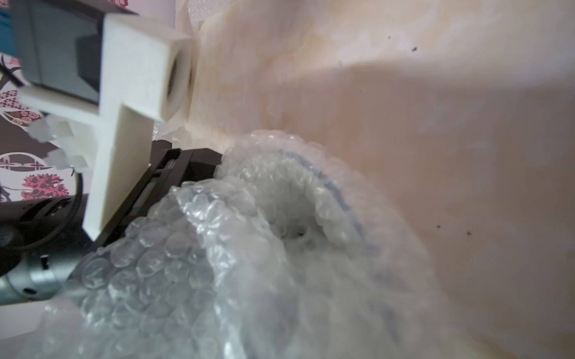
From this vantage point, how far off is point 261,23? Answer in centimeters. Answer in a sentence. Relative to the camera, point 261,23 sits at a depth of 20.3 centimeters.
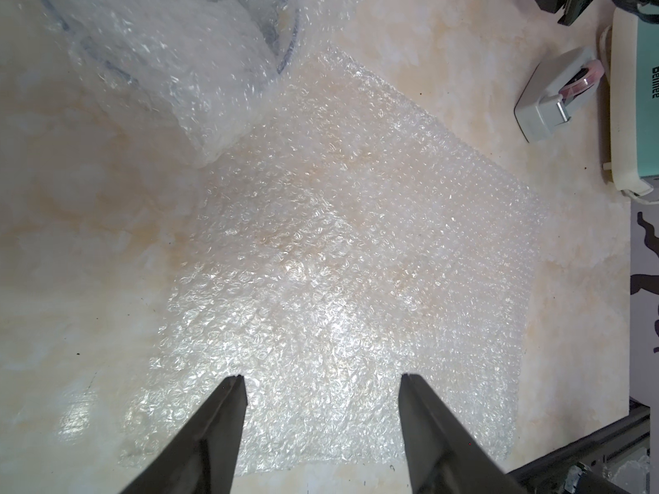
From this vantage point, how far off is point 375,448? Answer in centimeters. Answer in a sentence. Relative to the camera, point 375,448 sits at a depth of 24.5 centimeters.
